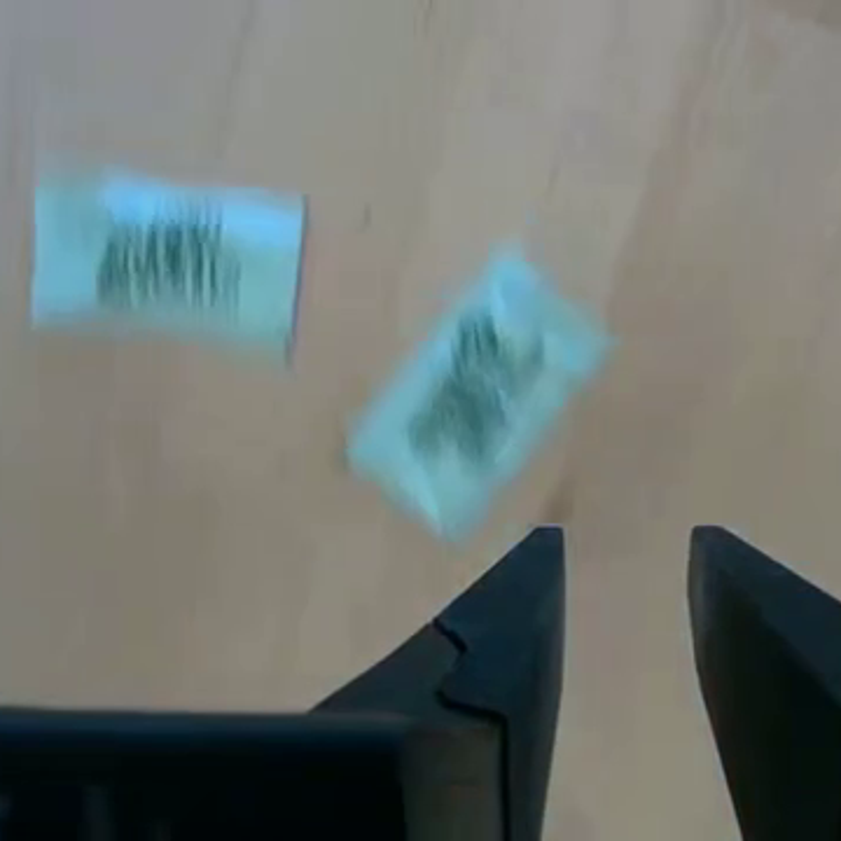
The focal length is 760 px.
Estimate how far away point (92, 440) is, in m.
0.181
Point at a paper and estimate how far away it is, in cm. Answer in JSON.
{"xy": [449, 431], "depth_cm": 17.6}
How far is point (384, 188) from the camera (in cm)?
17.0
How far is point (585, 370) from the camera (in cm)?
17.3
